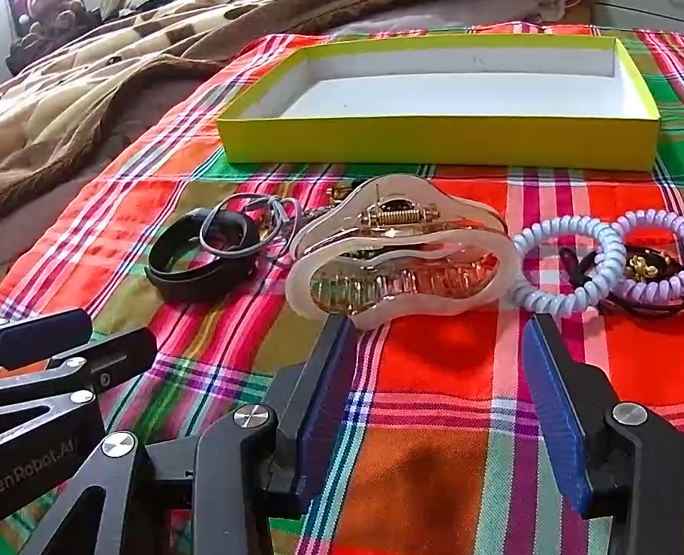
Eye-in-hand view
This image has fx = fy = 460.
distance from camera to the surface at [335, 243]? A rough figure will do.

The depth is 0.17m.

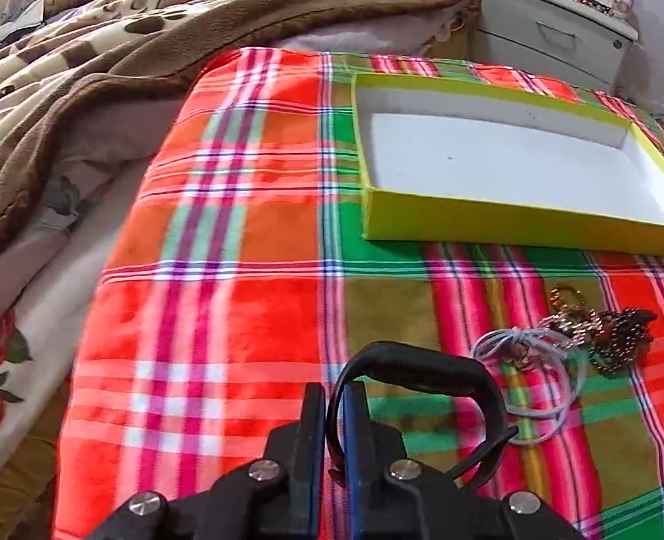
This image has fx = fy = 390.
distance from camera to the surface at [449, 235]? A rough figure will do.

The depth is 0.20m.

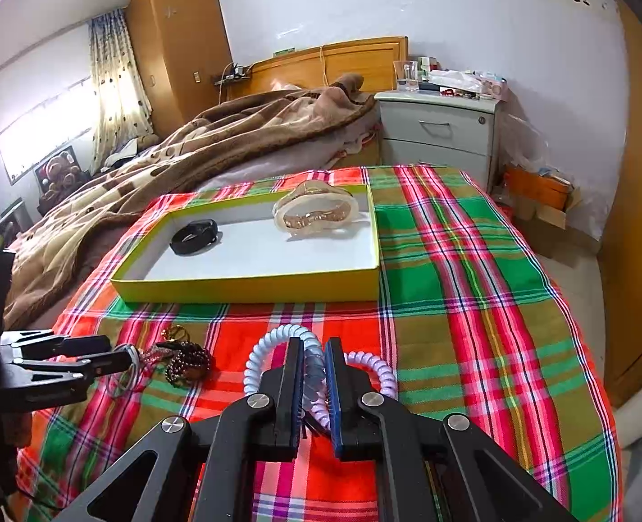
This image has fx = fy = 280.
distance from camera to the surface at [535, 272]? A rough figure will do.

The depth is 0.20m.

